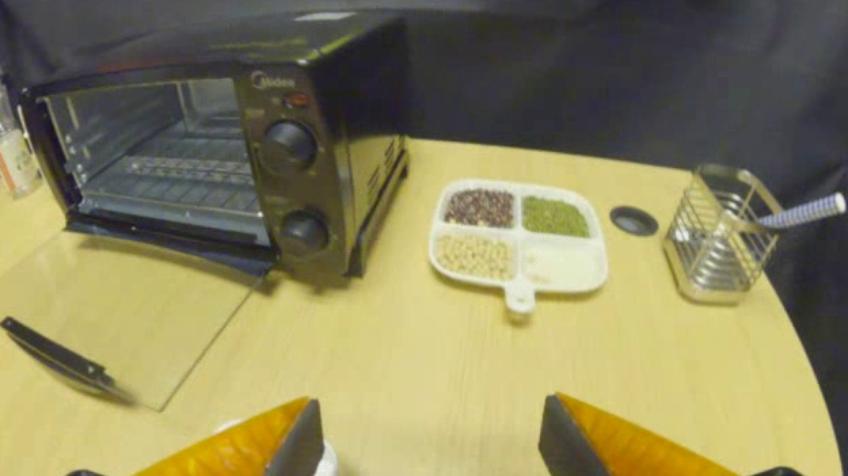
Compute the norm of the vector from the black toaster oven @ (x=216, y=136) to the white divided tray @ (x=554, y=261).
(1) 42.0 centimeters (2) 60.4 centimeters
(1) 42.0 centimeters
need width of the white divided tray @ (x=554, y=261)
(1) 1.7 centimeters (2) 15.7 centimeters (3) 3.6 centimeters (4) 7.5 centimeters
(2) 15.7 centimeters
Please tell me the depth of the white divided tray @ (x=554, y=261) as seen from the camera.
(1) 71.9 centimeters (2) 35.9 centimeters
(2) 35.9 centimeters
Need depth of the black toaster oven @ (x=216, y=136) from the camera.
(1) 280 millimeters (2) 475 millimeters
(2) 475 millimeters
